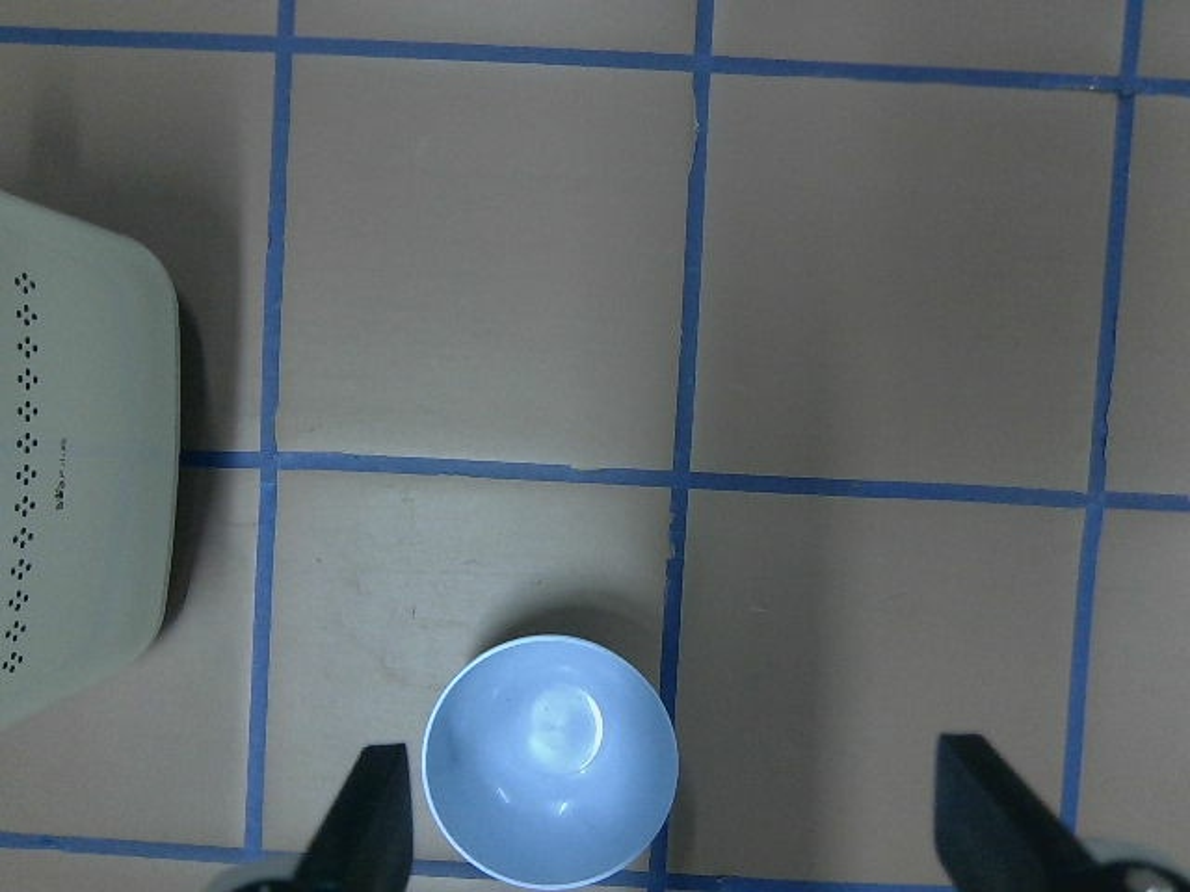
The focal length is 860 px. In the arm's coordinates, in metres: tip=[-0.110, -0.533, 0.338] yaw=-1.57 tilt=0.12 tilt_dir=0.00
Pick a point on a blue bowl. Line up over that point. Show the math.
Blue bowl: at (551, 747)
Spot straight below the gripper: (627, 553)
Error right in the image ≈ -0.046 m
Error up in the image ≈ -0.114 m
Image right, in the arm's axes = (cos(yaw), sin(yaw)) = (cos(-1.57), sin(-1.57)) = (0.001, -1.000)
Image up, in the arm's axes = (-sin(yaw), cos(yaw)) = (1.000, 0.001)
Move = error right × image right + error up × image up = -0.046 × (0.001, -1.000) + (-0.114) × (1.000, 0.001) = (-0.114, 0.046) m
Goal = tip + move = (-0.110, -0.533) + (-0.114, 0.046) = (-0.224, -0.487) m
Distance to move = √((-0.114)² + 0.046²) = 0.123 m
Lined up already (within 0.02 m)? 0.123 ≥ 0.02, so no
